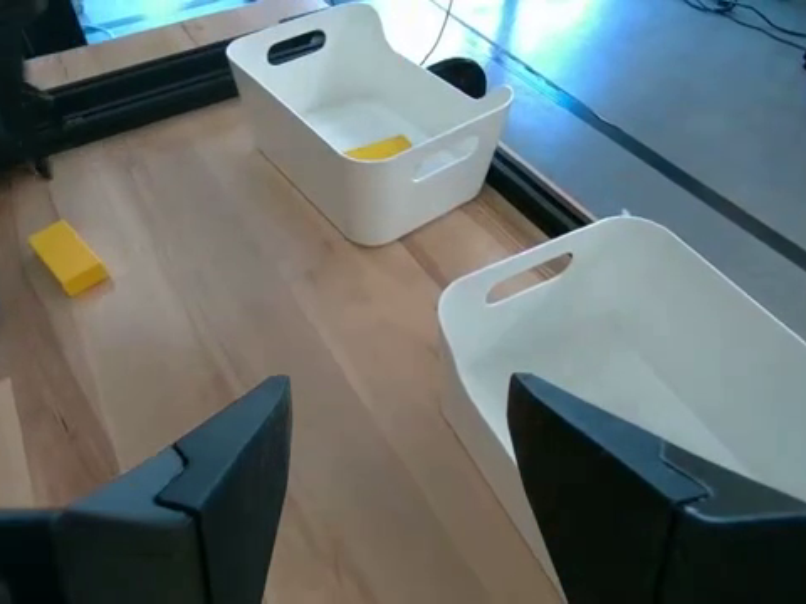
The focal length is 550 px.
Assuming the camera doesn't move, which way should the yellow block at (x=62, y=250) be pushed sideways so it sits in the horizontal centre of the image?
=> right
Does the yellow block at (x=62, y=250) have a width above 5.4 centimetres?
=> No.
